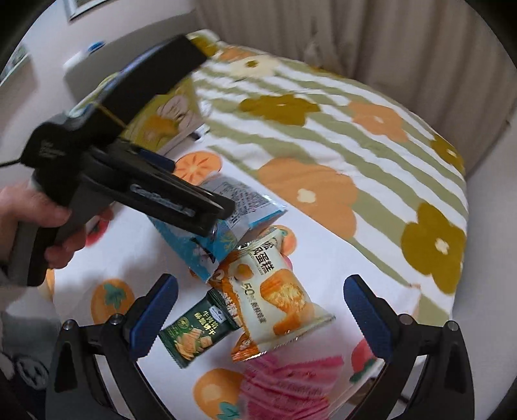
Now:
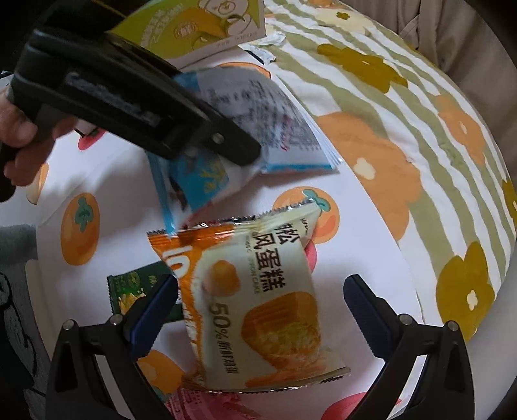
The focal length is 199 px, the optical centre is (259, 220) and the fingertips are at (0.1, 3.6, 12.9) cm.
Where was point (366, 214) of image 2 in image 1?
[312, 229]
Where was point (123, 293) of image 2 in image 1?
[177, 336]
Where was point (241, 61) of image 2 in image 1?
[194, 151]
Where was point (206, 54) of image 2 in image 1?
[167, 149]
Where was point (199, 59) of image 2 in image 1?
[163, 155]
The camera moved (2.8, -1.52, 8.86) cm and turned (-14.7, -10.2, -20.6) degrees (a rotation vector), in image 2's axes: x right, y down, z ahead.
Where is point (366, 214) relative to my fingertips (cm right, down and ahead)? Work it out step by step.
Same point in image 1: (312, 229)
Lens distortion: too large to triangulate
Estimated depth ≈ 13.5 cm
Right of the camera ≈ 8.2 cm
Down from the camera ≈ -0.5 cm
From the fingertips = (right, down, depth) - fingertips = (8.2, -0.5, 13.5) - (0.1, 3.6, 12.9) = (8.1, -4.1, 0.6) cm
Between the fingers? no
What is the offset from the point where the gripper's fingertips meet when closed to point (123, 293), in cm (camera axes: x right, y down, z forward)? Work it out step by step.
Same point in image 1: (177, 336)
Lens distortion: too large to triangulate
Estimated depth ≈ 12.4 cm
Right of the camera ≈ -10.9 cm
Down from the camera ≈ 5.9 cm
From the fingertips = (right, down, depth) - fingertips = (-10.9, 5.9, 12.4) - (0.1, 3.6, 12.9) = (-11.0, 2.3, -0.5) cm
Between the fingers? no
